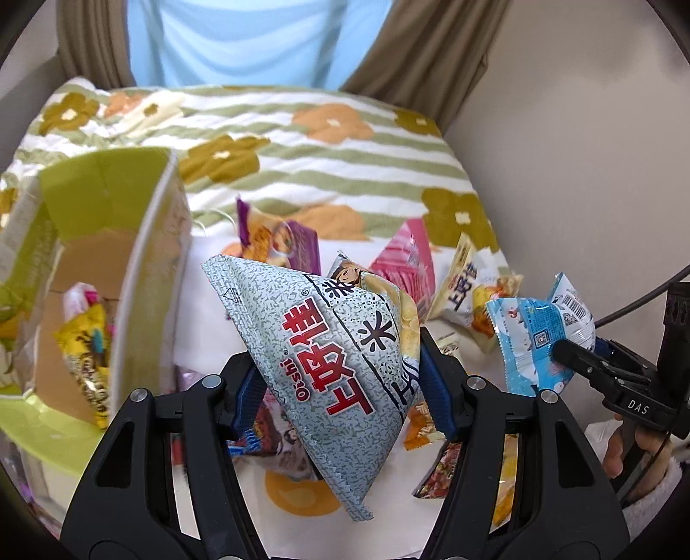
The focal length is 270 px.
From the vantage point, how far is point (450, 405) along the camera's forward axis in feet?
0.22

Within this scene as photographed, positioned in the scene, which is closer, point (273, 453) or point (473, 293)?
point (273, 453)

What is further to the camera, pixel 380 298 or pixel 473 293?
pixel 473 293

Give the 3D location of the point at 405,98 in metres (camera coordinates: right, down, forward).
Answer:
(0.304, -0.837, 1.131)

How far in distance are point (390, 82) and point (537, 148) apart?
2.521 feet

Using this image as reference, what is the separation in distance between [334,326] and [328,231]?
1.753ft

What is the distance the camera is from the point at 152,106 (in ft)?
2.20

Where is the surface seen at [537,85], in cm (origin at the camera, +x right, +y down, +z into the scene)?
(71.7, -66.7, 62.0)

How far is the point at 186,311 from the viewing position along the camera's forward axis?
0.852ft

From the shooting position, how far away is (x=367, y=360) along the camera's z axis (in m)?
0.08

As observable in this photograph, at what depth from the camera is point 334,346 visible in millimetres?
80

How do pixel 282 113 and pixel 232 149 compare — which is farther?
pixel 282 113

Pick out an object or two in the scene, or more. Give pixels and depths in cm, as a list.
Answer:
- open green cardboard box (142, 276): 16.7 cm

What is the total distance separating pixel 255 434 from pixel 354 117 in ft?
3.35

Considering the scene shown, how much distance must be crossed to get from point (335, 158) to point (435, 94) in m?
0.80

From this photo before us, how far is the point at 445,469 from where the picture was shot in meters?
0.21

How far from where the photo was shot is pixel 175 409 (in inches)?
2.32

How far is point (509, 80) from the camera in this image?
2.441ft
